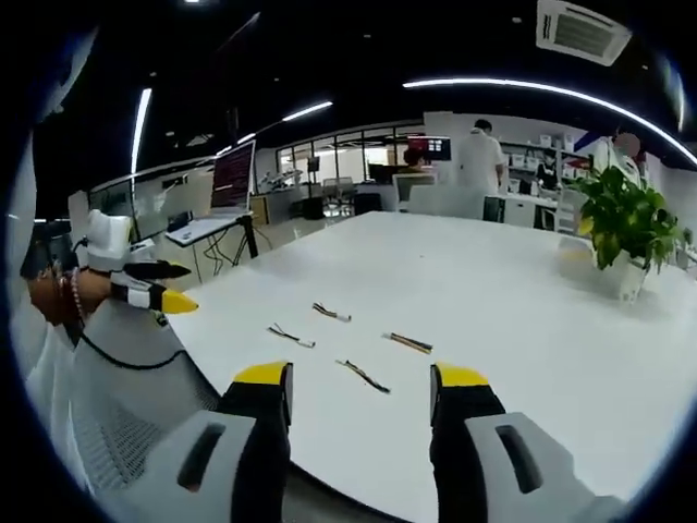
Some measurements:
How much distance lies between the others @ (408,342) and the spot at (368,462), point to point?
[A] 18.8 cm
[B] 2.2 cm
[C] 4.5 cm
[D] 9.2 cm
A
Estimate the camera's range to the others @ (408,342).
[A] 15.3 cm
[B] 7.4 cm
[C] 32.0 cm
C
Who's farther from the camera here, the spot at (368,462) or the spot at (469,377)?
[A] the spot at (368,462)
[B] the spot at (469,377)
A
